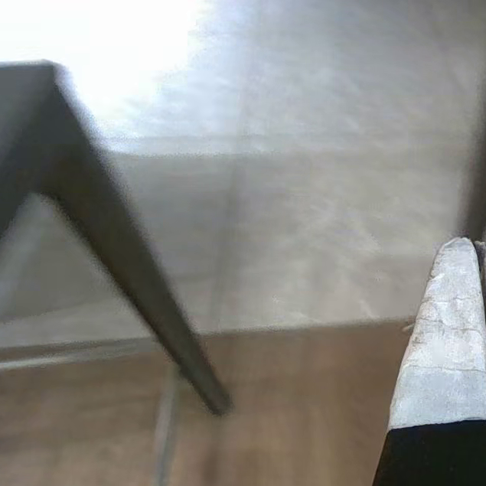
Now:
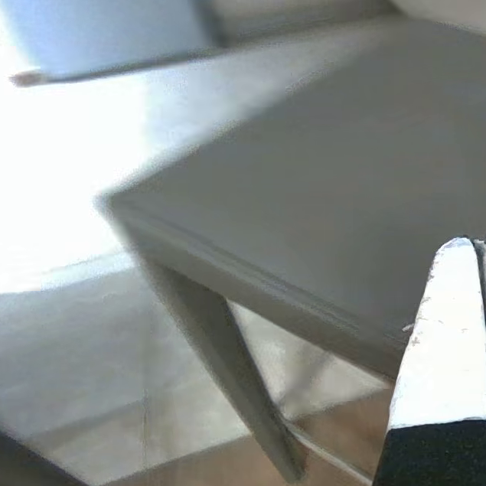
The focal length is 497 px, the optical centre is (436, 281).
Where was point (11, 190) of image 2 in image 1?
[125, 63]
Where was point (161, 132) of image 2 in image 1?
[270, 42]
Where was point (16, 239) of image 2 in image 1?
[124, 108]
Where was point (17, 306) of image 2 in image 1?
[118, 168]
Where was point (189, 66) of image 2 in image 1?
out of view
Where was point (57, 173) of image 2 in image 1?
[168, 56]
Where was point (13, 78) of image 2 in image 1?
out of view
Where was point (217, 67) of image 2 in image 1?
out of view
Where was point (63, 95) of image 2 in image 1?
out of view
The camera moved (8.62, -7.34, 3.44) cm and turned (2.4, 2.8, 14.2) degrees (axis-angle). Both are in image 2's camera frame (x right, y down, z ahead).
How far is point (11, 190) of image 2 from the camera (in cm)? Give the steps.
Match in image 1: (125, 63)
Lens distortion: too large to triangulate
Estimated depth ≈ 130.7 cm
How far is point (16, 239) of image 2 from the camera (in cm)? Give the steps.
Match in image 1: (124, 108)
Lens distortion: too large to triangulate
Estimated depth ≈ 117.0 cm
